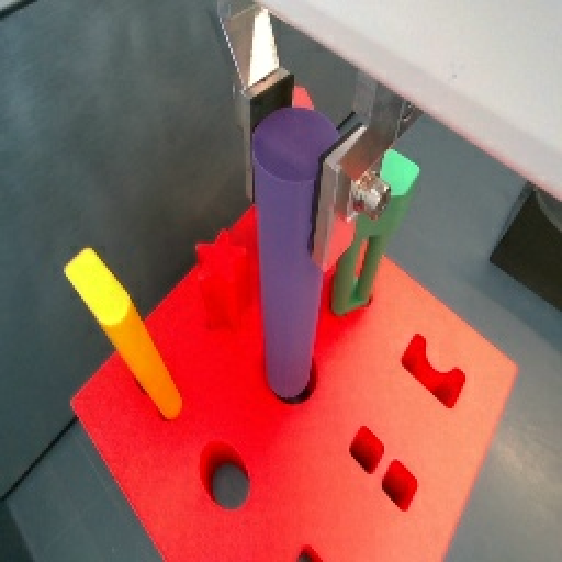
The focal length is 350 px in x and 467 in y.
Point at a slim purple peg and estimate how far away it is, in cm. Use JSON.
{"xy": [288, 148], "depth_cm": 12.8}
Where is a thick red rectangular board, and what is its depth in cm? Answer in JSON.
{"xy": [365, 453], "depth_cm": 25.6}
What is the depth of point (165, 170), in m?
0.314
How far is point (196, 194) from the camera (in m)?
0.331
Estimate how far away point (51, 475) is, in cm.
26.7
